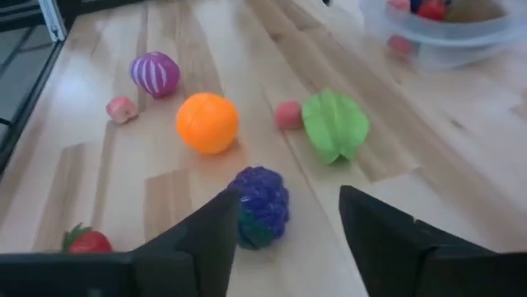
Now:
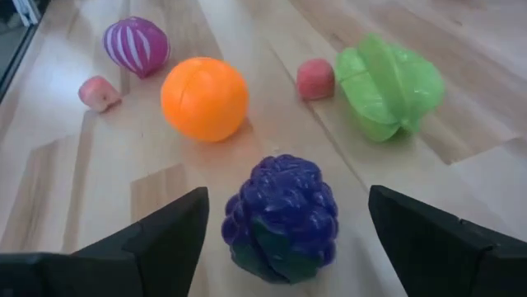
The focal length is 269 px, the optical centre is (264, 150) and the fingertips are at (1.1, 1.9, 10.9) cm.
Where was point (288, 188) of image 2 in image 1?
[258, 186]
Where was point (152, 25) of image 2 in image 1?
[169, 59]
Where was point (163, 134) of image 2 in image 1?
[171, 145]
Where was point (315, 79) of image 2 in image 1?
[288, 115]
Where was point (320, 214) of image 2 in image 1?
[276, 203]
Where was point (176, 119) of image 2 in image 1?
[186, 137]
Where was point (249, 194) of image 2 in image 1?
[233, 189]
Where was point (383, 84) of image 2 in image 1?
[330, 125]
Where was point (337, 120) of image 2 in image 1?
[301, 145]
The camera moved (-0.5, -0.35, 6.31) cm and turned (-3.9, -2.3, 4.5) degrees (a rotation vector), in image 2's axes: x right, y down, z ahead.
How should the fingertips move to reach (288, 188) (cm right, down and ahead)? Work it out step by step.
Match in image 1: (258, 186)
Lens distortion: small
With the camera's turn undone = (258, 186) rotated by (3.9, 2.3, -4.5) degrees = (271, 167)
Parallax in y = 167 - 188 = -21 px
Pixels from centre = 167 - 150 = 17 px
Depth = (focal length * move down - pixels from centre * move ahead) / parallax = (269 * (-0.35) - 17 * 6.31) / (-21) = (-94.15 - 107.27) / (-21) = -201.42 / (-21) = 9.6 cm
Right of the camera = (x - centre x) * depth / focal length = (288 - 264) * 9.6 / 269 = 0.9 cm
Down from the camera = (y - centre y) * depth / focal length = (188 - 150) * 9.6 / 269 = 1.4 cm
Offset = (right, down, depth) - fingertips = (0.9, 1.4, 9.6) - (1.1, 1.9, 10.9) = (-0.2, -0.5, -1.3) cm
If I closed now, would that point be between the fingertips? yes
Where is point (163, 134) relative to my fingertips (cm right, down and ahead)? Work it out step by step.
Match in image 1: (171, 145)
Lens distortion: small
With the camera's turn undone = (171, 145) rotated by (3.9, 2.3, -4.5) degrees = (182, 134)
Parallax in x = 182 - 163 = 19 px
Pixels from centre = 182 - 264 = -82 px
Depth = (focal length * move right - pixels from centre * move ahead) / parallax = (269 * (-0.5) - (-82) * 6.31) / 19 = (-134.5 - (-517.42)) / 19 = 382.92 / 19 = 20.2 cm
Right of the camera = (x - centre x) * depth / focal length = (163 - 264) * 20.2 / 269 = -7.6 cm
Down from the camera = (y - centre y) * depth / focal length = (134 - 150) * 20.2 / 269 = -1.2 cm
Offset = (right, down, depth) - fingertips = (-7.6, -1.2, 20.2) - (1.1, 1.9, 10.9) = (-8.7, -3.1, 9.3) cm
If I closed now, would that point be between the fingertips? no
